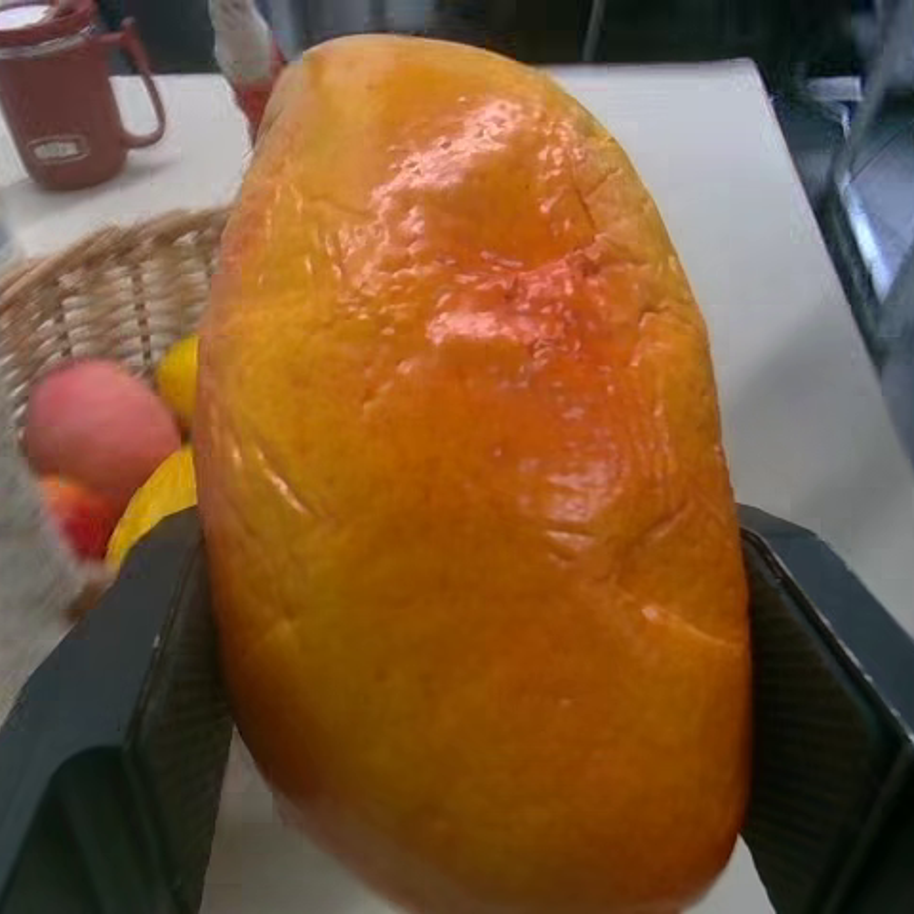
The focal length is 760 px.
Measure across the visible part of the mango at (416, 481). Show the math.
Real size ≈ 5.0 cm
Opposite edges: (201, 497), (726, 460)
Apparent size = √((726 - 201)² + (497 - 460)²) = 526 px
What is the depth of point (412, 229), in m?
0.071
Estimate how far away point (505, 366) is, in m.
0.066
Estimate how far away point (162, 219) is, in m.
0.285
